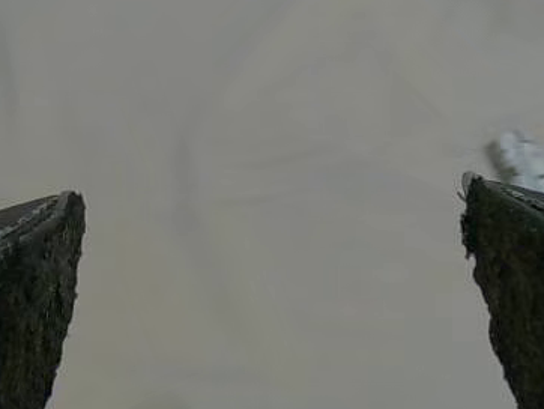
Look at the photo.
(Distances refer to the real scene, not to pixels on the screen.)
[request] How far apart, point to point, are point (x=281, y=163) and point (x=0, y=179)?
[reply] ~194 mm.
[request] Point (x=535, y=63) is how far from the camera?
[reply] ~471 mm.
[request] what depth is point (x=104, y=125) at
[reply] ~430 mm.
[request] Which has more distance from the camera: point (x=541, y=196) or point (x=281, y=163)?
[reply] Point (x=281, y=163).
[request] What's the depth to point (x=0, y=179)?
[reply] ~404 mm.
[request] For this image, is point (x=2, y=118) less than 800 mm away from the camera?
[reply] Yep.
